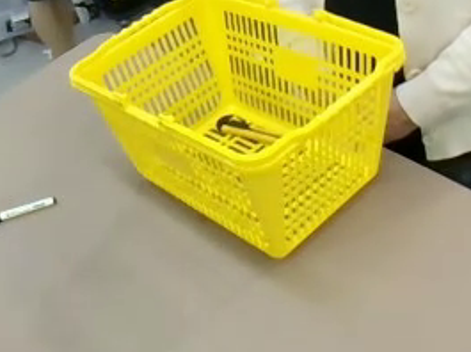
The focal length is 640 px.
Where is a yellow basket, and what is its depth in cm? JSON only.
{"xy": [242, 102], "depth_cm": 92.9}
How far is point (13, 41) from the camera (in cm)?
350.7
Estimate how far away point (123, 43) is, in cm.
81.5
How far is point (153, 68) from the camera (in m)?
0.854
